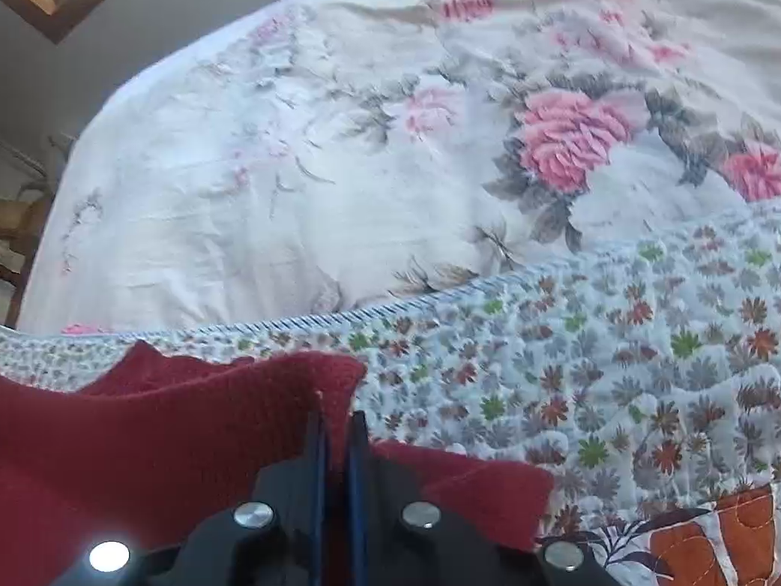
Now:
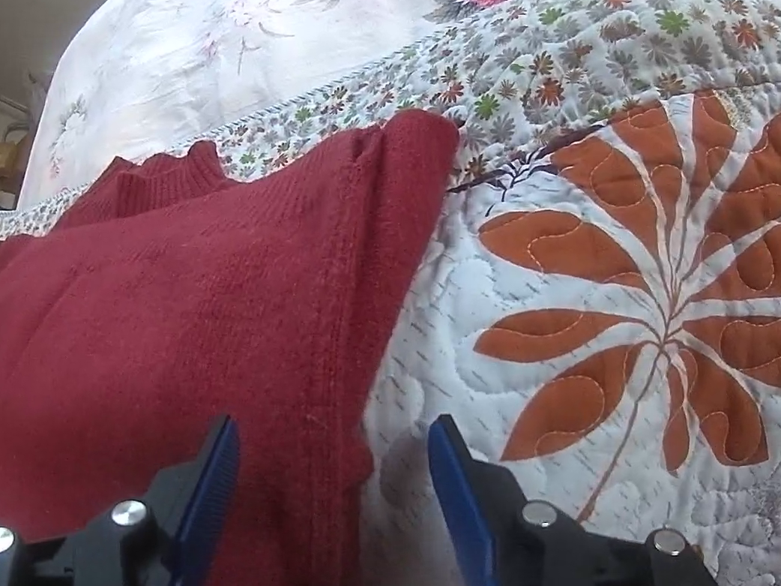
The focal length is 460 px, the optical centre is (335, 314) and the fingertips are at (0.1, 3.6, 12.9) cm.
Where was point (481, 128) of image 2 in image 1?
[582, 476]
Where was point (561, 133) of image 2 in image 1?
[667, 508]
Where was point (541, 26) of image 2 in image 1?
[672, 358]
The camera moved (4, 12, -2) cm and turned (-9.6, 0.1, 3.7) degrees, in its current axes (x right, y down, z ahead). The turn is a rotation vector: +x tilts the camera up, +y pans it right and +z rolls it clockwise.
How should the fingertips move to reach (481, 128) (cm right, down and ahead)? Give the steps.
Match in image 1: (582, 476)
Lens distortion: too large to triangulate
Estimated depth ≈ 19.5 cm
Right of the camera ≈ 6.8 cm
Down from the camera ≈ -8.7 cm
Offset = (right, down, depth) - fingertips = (6.8, -8.7, 19.5) - (0.1, 3.6, 12.9) = (6.7, -12.3, 6.6) cm
Would the fingertips close on that exact spot? no
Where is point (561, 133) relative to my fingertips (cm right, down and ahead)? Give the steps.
Match in image 1: (667, 508)
Lens distortion: too large to triangulate
Estimated depth ≈ 16.4 cm
Right of the camera ≈ 9.4 cm
Down from the camera ≈ -7.5 cm
Offset = (right, down, depth) - fingertips = (9.4, -7.5, 16.4) - (0.1, 3.6, 12.9) = (9.3, -11.1, 3.5) cm
Would the fingertips close on that exact spot? no
